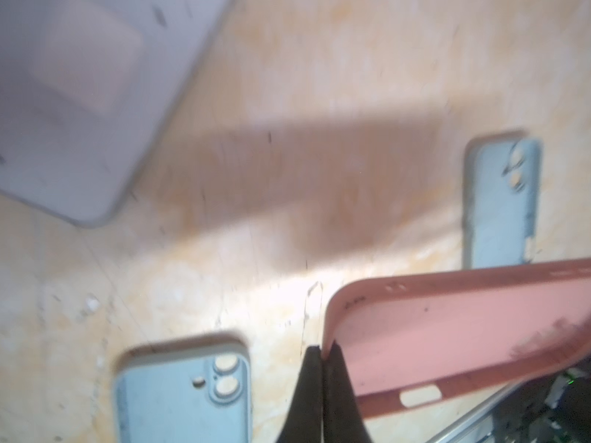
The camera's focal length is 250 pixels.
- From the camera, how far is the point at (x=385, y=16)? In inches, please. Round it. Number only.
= 6
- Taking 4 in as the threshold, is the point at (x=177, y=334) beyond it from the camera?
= yes
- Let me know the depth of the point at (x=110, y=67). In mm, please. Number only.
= 129
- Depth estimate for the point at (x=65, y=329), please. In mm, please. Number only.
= 149
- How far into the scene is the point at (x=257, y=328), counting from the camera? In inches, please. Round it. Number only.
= 7
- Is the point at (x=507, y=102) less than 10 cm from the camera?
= no
